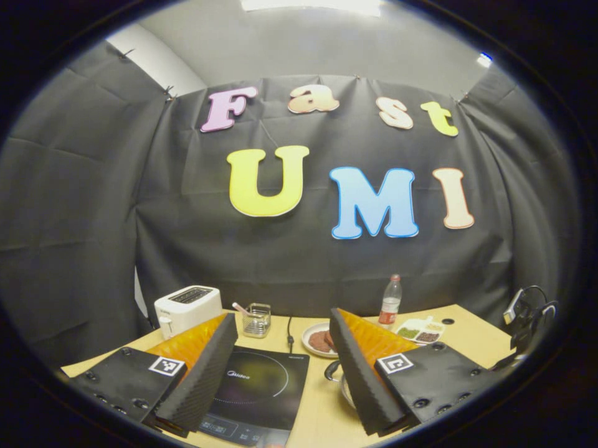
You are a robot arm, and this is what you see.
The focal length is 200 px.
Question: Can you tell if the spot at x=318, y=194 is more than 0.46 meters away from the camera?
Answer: Yes.

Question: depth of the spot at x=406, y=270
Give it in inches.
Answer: 28.4 inches.

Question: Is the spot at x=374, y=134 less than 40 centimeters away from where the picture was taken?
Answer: No.

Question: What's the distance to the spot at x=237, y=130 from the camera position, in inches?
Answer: 32.8 inches.

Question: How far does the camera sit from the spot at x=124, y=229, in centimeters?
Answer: 66.9 centimeters.

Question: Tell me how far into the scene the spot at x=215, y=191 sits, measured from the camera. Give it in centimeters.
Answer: 78.4 centimeters.

